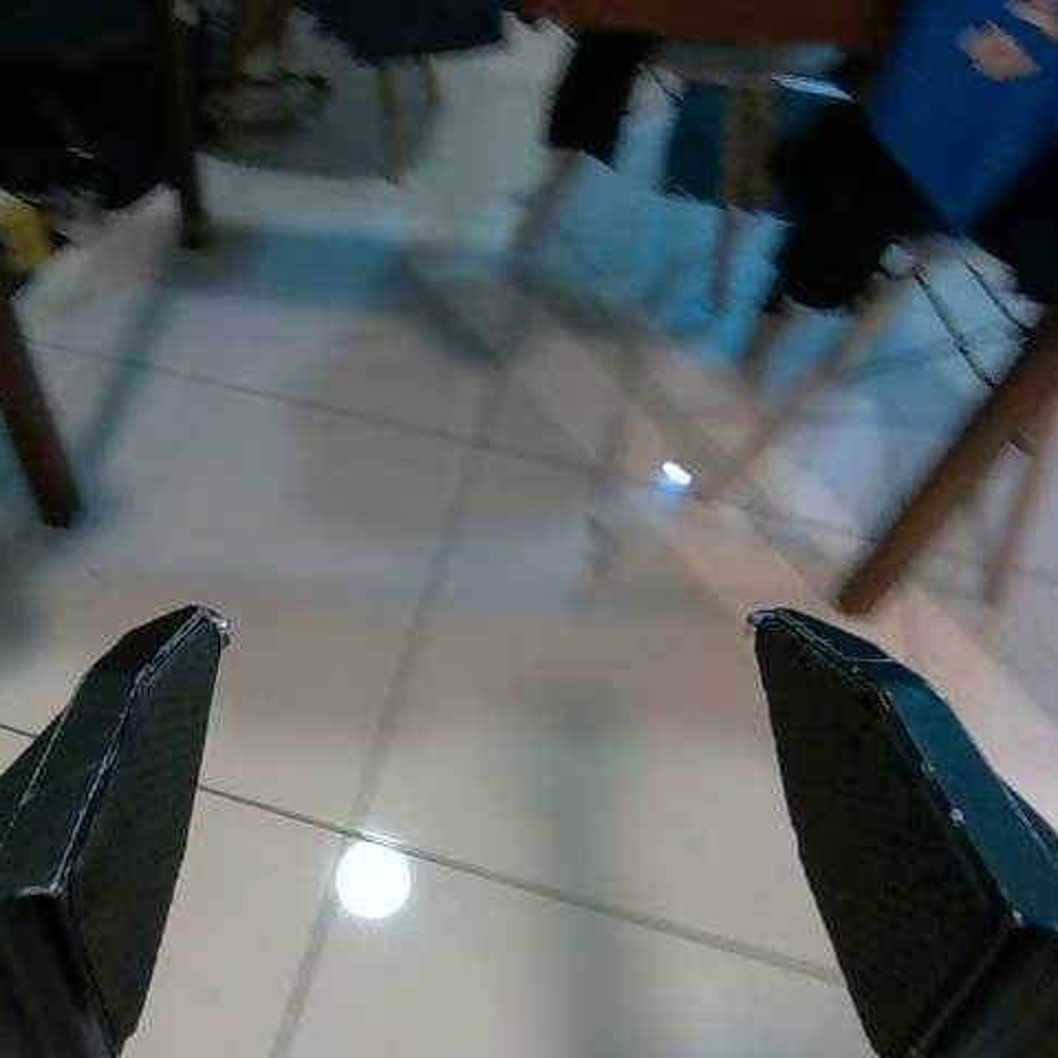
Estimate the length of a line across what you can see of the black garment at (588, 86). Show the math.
Real size ~ 8.6 cm
Opposite edges: (564, 78), (626, 100)
Size in the image = sqrt((626 - 564)**2 + (100 - 78)**2) = 66 px
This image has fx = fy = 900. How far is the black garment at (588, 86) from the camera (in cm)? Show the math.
Distance = focal length * real size / size in the image = 900 * 8.6 / 66 = 117.3 cm
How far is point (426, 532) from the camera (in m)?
1.068
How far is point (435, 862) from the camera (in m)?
0.829
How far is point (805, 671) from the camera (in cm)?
9.7
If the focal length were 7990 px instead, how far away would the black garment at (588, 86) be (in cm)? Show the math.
Distance = focal length * real size / size in the image = 7990 * 8.6 / 66 = 1041.1 cm
